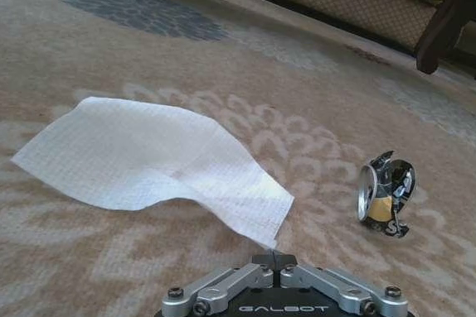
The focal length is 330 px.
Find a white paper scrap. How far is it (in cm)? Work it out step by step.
Position in the image: (162, 154)
Opposite edges: (38, 133), (290, 194)
Apparent size = √((290 - 38)² + (194 - 133)²) = 259 px
Actual size ≈ 19.2 cm
Distance = focal length · actual size / apparent size = 330 · 19.2 / 259 = 24.5 cm
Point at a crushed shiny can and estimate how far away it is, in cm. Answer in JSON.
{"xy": [385, 192], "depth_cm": 27.2}
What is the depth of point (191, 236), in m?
0.220
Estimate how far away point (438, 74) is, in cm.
152.5
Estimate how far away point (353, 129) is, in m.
0.502
